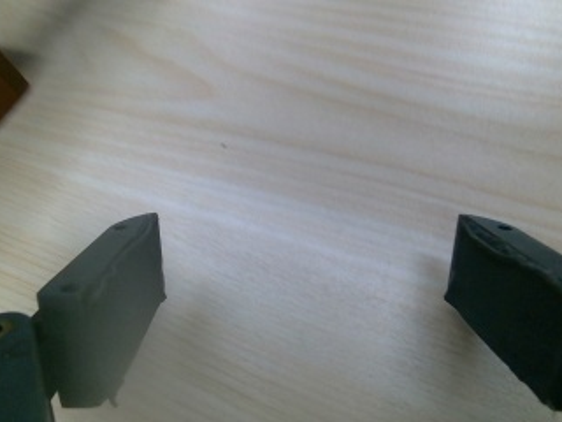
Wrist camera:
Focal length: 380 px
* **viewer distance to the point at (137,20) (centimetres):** 17.1
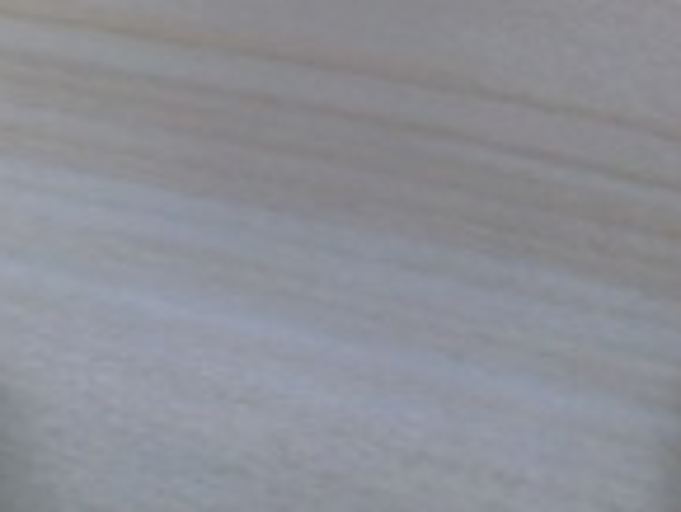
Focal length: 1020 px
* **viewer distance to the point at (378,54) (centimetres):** 12.6
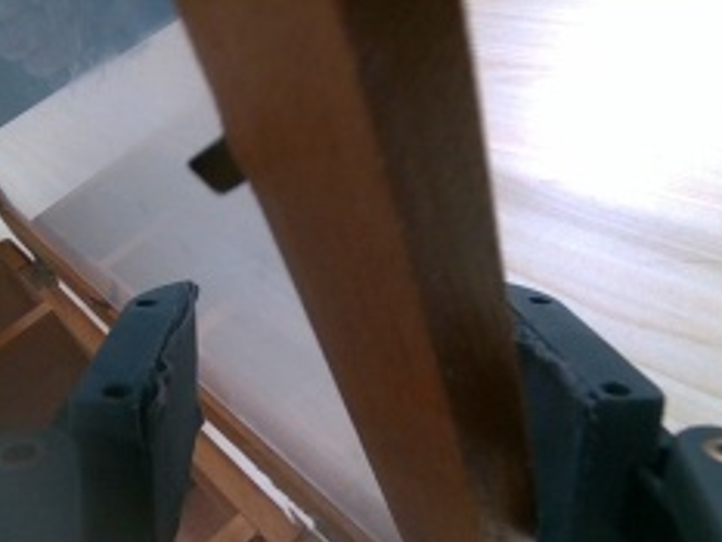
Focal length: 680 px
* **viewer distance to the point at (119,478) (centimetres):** 6.8
